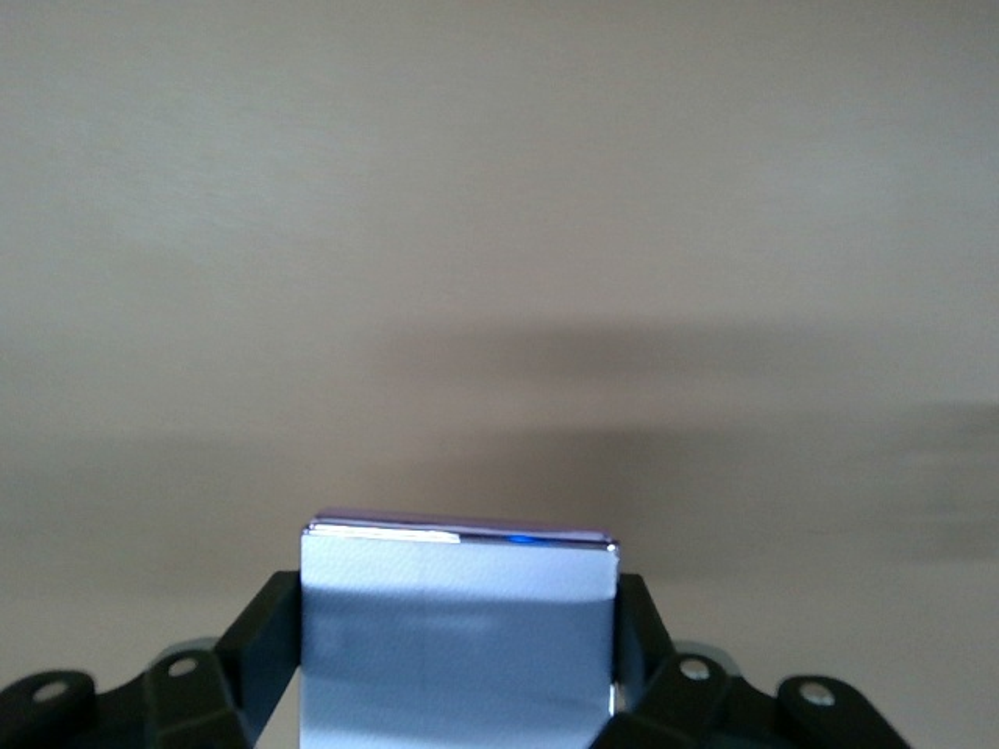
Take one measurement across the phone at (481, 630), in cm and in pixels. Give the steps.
Real span: about 7.3 cm
Opposite edges: (304, 629), (613, 632)
Span in pixels = sqrt((613 - 304)^2 + (632 - 629)^2) = 309 px
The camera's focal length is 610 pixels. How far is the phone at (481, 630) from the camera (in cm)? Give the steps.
Depth = focal length * real span / span in pixels = 610 * 7.3 / 309 = 14.4 cm
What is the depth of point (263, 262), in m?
0.311
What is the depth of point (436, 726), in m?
0.142
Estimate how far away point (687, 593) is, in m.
0.368
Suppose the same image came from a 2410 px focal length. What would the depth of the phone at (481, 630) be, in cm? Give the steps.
Depth = focal length * real span / span in pixels = 2410 * 7.3 / 309 = 56.9 cm
